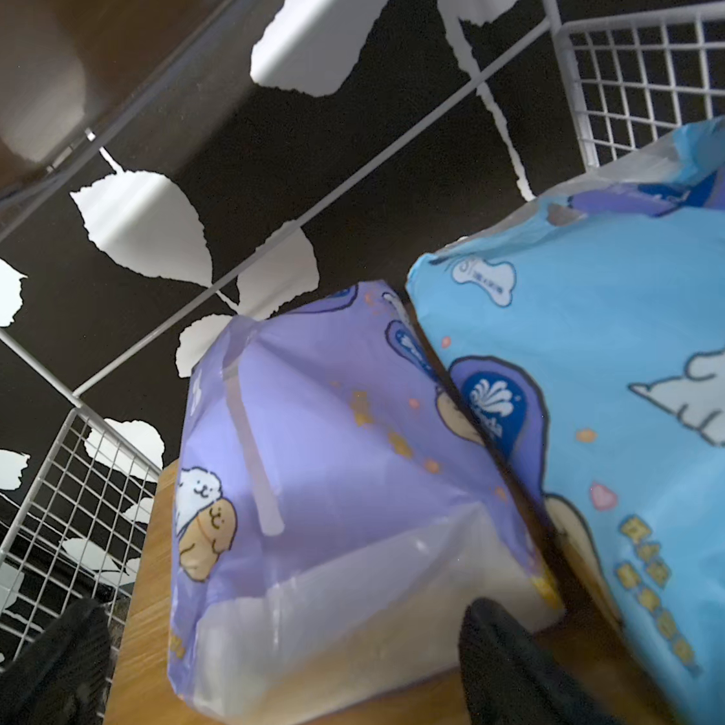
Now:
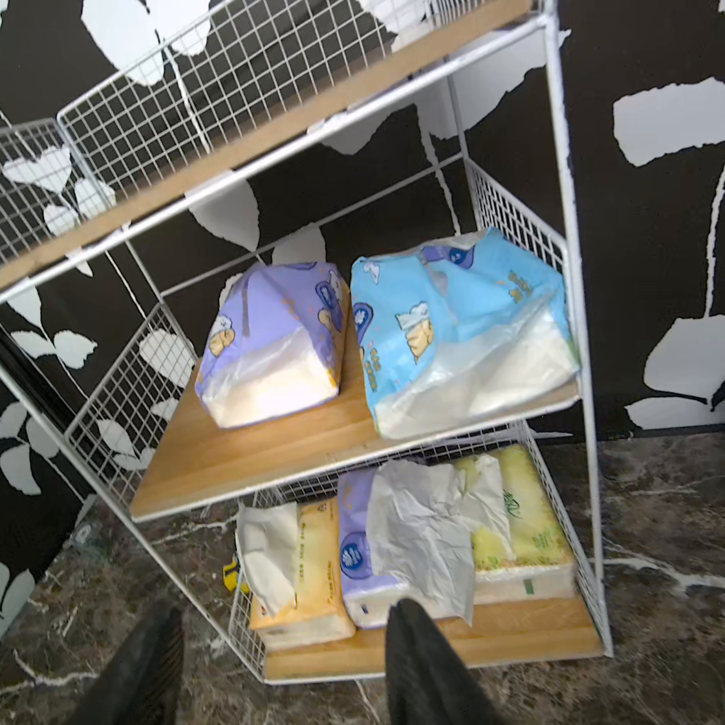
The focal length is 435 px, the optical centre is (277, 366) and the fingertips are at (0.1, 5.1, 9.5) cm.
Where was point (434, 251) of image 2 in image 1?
[629, 197]
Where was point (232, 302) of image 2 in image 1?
[212, 427]
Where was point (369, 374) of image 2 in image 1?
[644, 601]
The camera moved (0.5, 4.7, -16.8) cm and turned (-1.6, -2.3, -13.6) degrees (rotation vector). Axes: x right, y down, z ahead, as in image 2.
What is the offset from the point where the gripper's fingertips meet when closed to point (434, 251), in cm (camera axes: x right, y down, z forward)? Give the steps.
In image 1: (629, 197)
Lens distortion: small
Without the rotation = (629, 197) rotated by (1.6, 2.3, 13.6) degrees = (695, 271)
Disparity in x = 695 - 434 = 261 px
Pixels from centre = 695 - 277 = 418 px
Depth = (focal length × move right - pixels from centre × move ahead) / disparity = (435 × 0.5 - 418 × (-16.8)) / 261 = (217.5 - (-7022.4)) / 261 = 7239.9 / 261 = 27.7 cm
Right of the camera ≈ 10.0 cm
Down from the camera ≈ -6.8 cm
From the fingertips = (right, down, depth) - fingertips = (10.0, -6.8, 27.7) - (0.1, 5.1, 9.5) = (9.9, -11.9, 18.2) cm
Is that point where the fingertips would close? no
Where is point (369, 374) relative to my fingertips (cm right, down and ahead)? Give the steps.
In image 1: (644, 601)
Lens distortion: small
Without the rotation = (644, 601) rotated by (1.6, 2.3, 13.6) degrees = (602, 675)
Disparity in y = 675 - 374 = 301 px
Pixels from centre = 675 - 366 = 309 px
Depth = (focal length × move down - pixels from centre × move ahead) / disparity = (435 × 4.7 - 309 × (-16.8)) / 301 = (2044.5 - (-5191.2)) / 301 = 7235.7 / 301 = 24.0 cm
Right of the camera = (x - centre x) × depth / focal length = (369 - 277) × 24.0 / 435 = 5.1 cm
Down from the camera = (y - centre y) × depth / focal length = (374 - 366) × 24.0 / 435 = 0.4 cm
From the fingertips = (right, down, depth) - fingertips = (5.1, 0.4, 24.0) - (0.1, 5.1, 9.5) = (5.0, -4.7, 14.5) cm
Is that point where the fingertips would close? no
